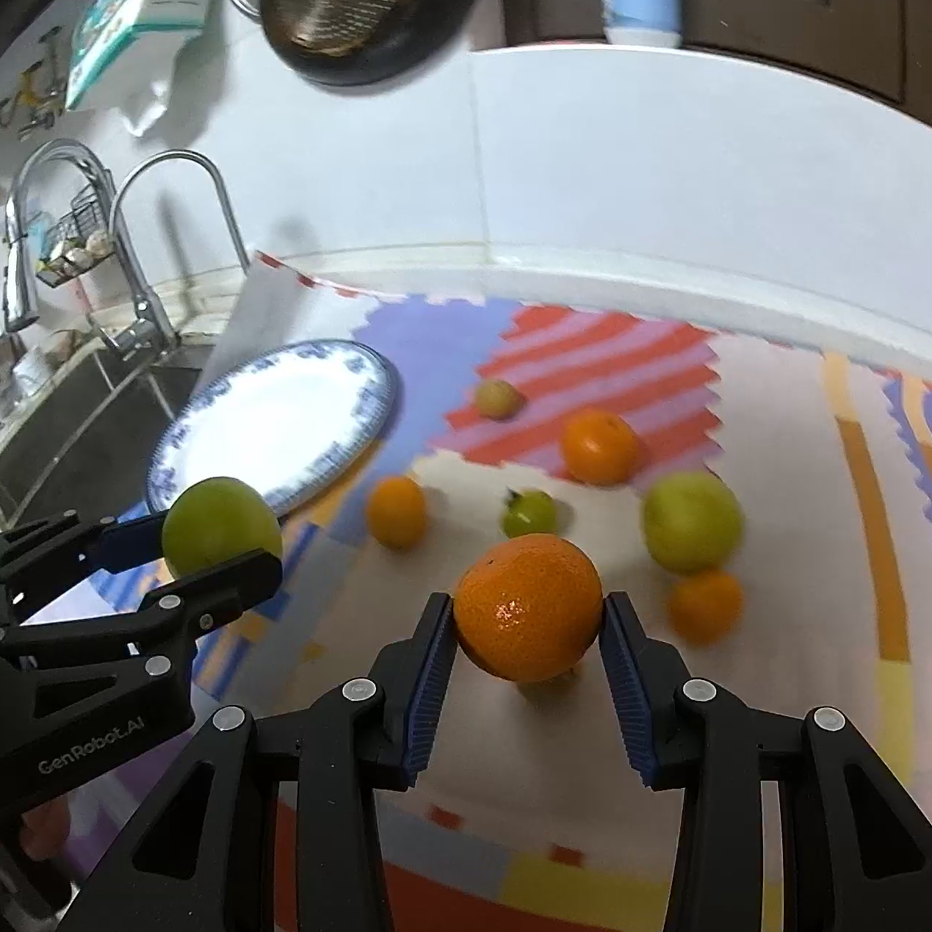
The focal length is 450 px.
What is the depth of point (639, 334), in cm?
35.8
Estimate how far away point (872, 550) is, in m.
0.212
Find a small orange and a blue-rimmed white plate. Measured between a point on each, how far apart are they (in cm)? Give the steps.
Small orange: at (527, 608), depth ≈ 10.0 cm
Blue-rimmed white plate: at (286, 419), depth ≈ 31.4 cm
Offset across the image ≈ 20.3 cm
Depth offset = 31.4 - 10.0 = 21.4 cm
Distance = sqrt(offset across the image^2 + depth offset^2) = sqrt(20.3^2 + 21.4^2) = 29.5 cm
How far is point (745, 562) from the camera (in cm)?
21.7
